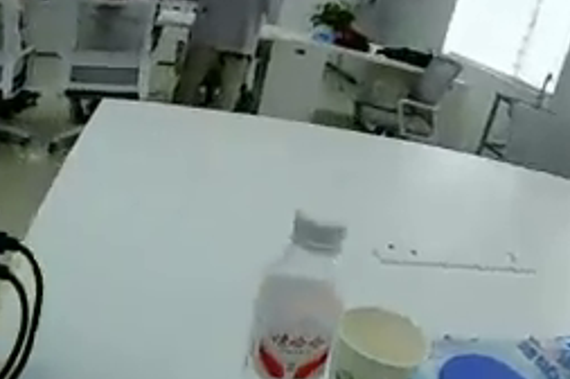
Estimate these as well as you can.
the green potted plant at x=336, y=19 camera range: 139 in.
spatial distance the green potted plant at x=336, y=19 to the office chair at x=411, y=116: 43 in.
